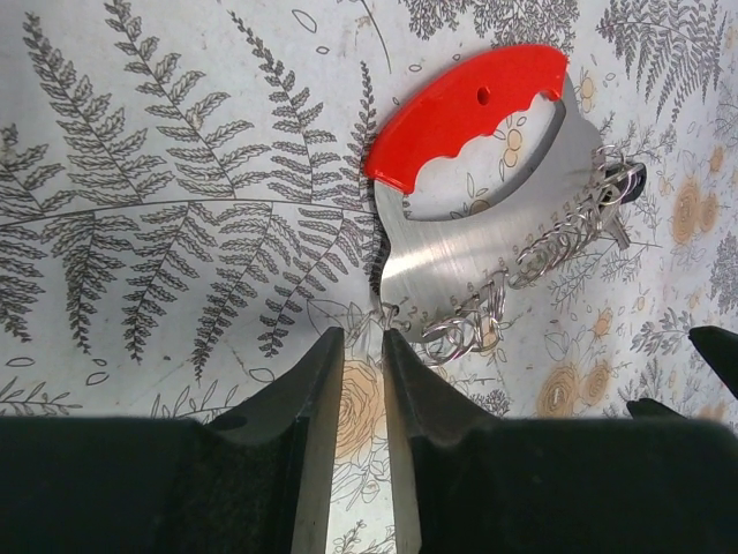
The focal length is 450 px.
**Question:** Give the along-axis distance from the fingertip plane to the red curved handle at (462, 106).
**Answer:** 7 centimetres.

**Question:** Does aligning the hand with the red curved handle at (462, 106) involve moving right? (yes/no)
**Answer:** Yes.

